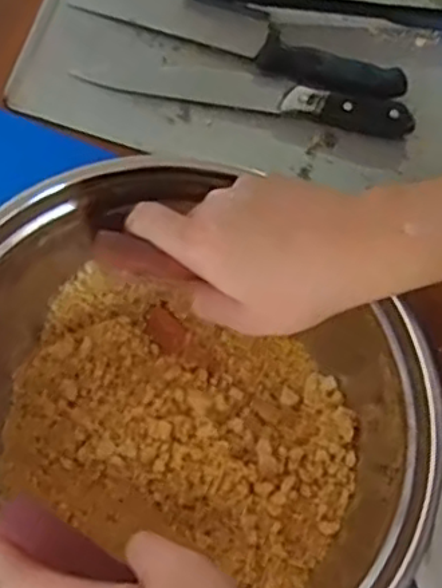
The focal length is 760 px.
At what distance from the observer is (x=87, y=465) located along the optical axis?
0.533 metres

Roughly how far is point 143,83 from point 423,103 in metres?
0.244

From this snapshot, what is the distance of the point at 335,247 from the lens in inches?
14.14

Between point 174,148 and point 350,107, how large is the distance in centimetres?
15.2

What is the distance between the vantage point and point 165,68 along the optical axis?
654mm

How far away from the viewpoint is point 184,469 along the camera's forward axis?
1.704ft

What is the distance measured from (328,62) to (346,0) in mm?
68

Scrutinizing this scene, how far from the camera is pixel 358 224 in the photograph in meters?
0.357

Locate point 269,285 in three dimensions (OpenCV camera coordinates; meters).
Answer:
(0.024, -0.004, 0.378)

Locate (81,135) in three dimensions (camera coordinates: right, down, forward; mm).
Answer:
(-119, -134, 635)

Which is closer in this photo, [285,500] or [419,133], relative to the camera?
[285,500]

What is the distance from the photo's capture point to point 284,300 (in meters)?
0.379

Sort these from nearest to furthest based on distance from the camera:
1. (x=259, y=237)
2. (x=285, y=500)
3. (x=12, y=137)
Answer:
1. (x=259, y=237)
2. (x=285, y=500)
3. (x=12, y=137)

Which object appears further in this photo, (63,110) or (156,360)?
(63,110)

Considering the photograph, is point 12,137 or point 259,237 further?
point 12,137

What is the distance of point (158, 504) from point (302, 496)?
9.7 cm

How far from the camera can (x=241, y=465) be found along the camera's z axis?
20.56 inches

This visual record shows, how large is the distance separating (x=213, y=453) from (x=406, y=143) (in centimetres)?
31.3

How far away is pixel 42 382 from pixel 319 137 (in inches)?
11.98

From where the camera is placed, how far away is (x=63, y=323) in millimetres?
560

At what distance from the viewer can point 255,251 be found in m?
0.374

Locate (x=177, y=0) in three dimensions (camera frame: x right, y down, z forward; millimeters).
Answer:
(-39, -266, 676)

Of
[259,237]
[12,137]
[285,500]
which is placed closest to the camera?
[259,237]
